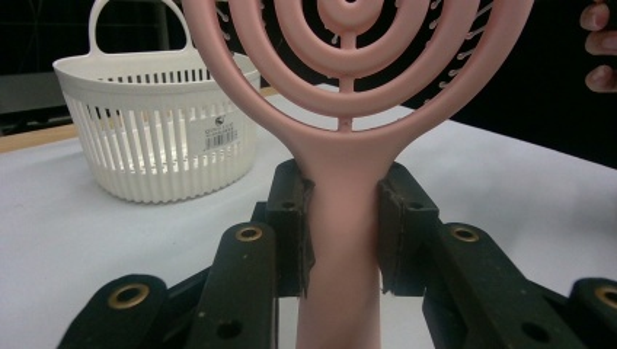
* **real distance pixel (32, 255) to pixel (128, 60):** 17.4 cm
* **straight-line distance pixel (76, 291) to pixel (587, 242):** 39.1 cm
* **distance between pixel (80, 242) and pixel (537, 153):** 53.5 cm
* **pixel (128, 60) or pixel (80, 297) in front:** Pixel (80, 297)
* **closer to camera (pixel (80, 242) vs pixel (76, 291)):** Pixel (76, 291)
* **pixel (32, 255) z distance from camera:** 20.5 cm
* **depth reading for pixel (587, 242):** 27.4 cm
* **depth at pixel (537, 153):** 44.1 cm
